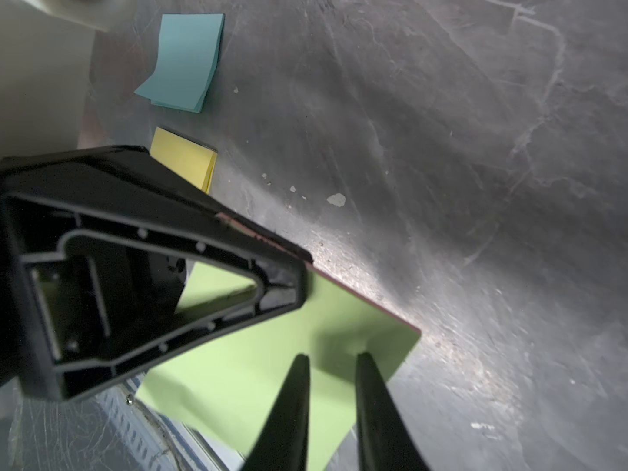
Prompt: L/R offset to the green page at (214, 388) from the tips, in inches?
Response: 1.6 in to the left to line up with the green page at (214, 388).

